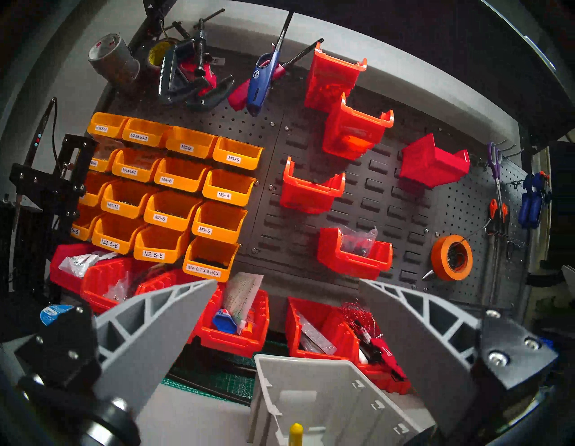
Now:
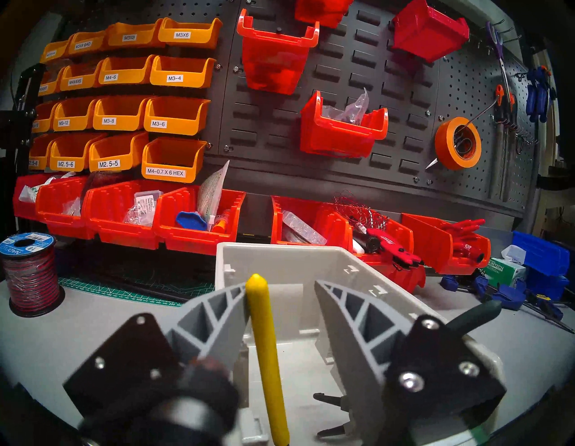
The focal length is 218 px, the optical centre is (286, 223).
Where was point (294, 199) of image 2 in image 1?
[307, 302]
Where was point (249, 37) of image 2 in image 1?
[292, 184]
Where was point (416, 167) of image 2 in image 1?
[415, 277]
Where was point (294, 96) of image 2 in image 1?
[315, 214]
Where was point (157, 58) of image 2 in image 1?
[210, 173]
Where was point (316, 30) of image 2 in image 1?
[343, 178]
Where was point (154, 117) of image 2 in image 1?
[201, 224]
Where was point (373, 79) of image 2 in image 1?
[381, 203]
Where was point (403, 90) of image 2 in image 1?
[406, 212]
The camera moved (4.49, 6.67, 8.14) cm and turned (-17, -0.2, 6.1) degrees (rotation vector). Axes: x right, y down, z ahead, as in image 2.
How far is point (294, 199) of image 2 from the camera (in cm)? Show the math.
Match in image 1: (307, 302)
Lens distortion: small
Without the rotation = (307, 302) rotated by (17, 0.2, -6.1) degrees = (311, 232)
Disparity in y = 232 - 199 = 33 px
Pixels from centre = 232 - 223 = 9 px
Depth = (focal length * move down - pixels from centre * move ahead) / disparity = (218 * 6.67 - 9 * 8.14) / 33 = (1454.06 - 73.26) / 33 = 1380.8 / 33 = 41.8 cm
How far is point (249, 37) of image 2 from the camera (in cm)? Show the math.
Match in image 1: (292, 184)
Lens distortion: too large to triangulate
Depth by eye: about 23.9 cm
